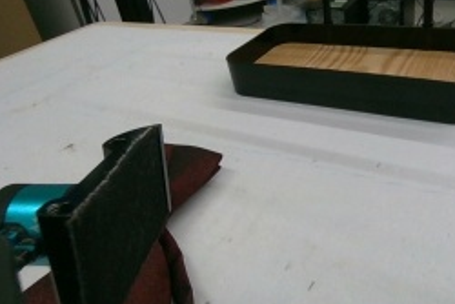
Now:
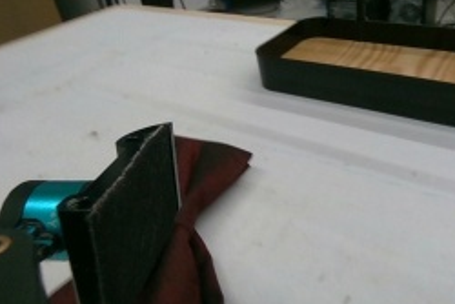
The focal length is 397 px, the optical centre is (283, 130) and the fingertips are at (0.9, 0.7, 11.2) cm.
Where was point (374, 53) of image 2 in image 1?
[342, 55]
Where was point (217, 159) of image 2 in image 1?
[188, 162]
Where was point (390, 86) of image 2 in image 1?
[356, 84]
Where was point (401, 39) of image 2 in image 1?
[368, 40]
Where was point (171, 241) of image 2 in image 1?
[152, 242]
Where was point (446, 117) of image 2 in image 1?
[409, 110]
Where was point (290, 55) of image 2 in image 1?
[262, 61]
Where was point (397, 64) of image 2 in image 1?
[364, 64]
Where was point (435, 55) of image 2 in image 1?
[400, 53]
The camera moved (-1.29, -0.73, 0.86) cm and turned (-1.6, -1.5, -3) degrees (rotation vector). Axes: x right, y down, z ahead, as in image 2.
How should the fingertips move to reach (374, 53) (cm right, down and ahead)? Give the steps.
Same point in image 1: (342, 55)
Lens distortion: small
With the camera's turn undone = (342, 55) rotated by (1.6, 1.5, 3) degrees = (357, 47)
Parallax in x = 357 − 374 = -17 px
Pixels from centre = 357 − 283 = 74 px
Depth = (focal length × move right − pixels from centre × move ahead) ÷ parallax = (397 × (-1.29) − 74 × 0.86) ÷ (-17) = (-512.13 − 63.64) ÷ (-17) = -575.77 ÷ (-17) = 33.9 cm
Right of the camera = (x − centre x) × depth ÷ focal length = (374 − 283) × 33.9 ÷ 397 = 7.8 cm
Down from the camera = (y − centre y) × depth ÷ focal length = (53 − 130) × 33.9 ÷ 397 = -6.6 cm
From the fingertips = (right, down, depth) − fingertips = (7.8, -6.6, 33.9) − (0.9, 0.7, 11.2) = (6.9, -7.3, 22.7) cm
Between the fingers? no
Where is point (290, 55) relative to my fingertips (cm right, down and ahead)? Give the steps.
Same point in image 1: (262, 61)
Lens distortion: small
With the camera's turn undone = (262, 61) rotated by (1.6, 1.5, 3) degrees = (276, 49)
Parallax in x = 276 − 290 = -14 px
Pixels from centre = 276 − 283 = -7 px
Depth = (focal length × move right − pixels from centre × move ahead) ÷ parallax = (397 × (-1.29) − (-7) × 0.86) ÷ (-14) = (-512.13 − (-6.02)) ÷ (-14) = -506.11 ÷ (-14) = 36.2 cm
Right of the camera = (x − centre x) × depth ÷ focal length = (290 − 283) × 36.2 ÷ 397 = 0.6 cm
Down from the camera = (y − centre y) × depth ÷ focal length = (55 − 130) × 36.2 ÷ 397 = -6.8 cm
From the fingertips = (right, down, depth) − fingertips = (0.6, -6.8, 36.2) − (0.9, 0.7, 11.2) = (-0.3, -7.5, 25.0) cm
Between the fingers? no
